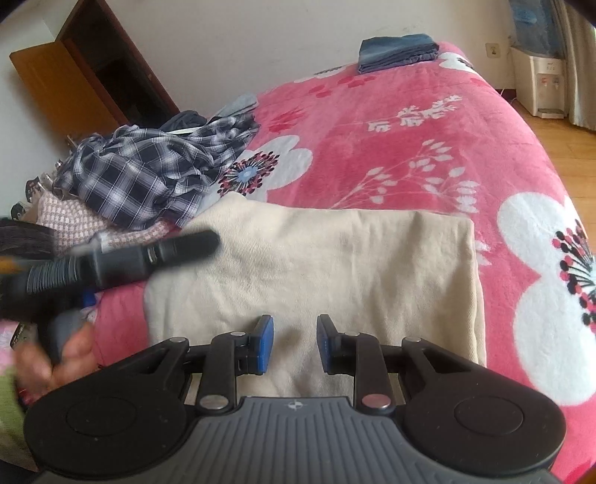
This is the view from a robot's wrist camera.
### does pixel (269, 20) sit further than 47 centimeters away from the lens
yes

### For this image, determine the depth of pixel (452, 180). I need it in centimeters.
The camera is 24.7 centimeters from pixel (452, 180).

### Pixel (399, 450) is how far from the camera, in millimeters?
41 millimeters from the camera.

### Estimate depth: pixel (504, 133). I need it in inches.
Estimated at 9.9 inches.

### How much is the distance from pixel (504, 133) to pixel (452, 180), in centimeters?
Somewhere around 12.7 centimeters.

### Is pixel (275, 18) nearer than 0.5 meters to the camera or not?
no

